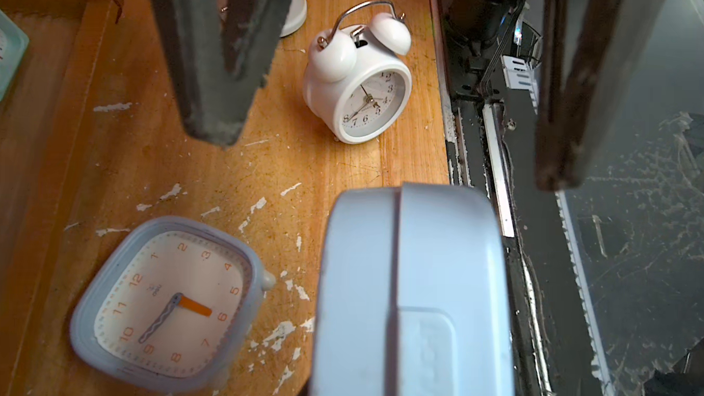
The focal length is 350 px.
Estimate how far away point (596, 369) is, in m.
0.303
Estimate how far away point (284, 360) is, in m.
0.249
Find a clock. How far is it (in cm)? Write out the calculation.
Location: (356, 79)
Opposite edges: (316, 114), (409, 31)
Apparent size = √((409 − 316)² + (114 − 31)²) = 125 px
Real size ≈ 9.5 cm
Depth = focal length × real size ÷ apparent size = 350 × 9.5 ÷ 125 = 26.6 cm
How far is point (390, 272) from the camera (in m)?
0.077
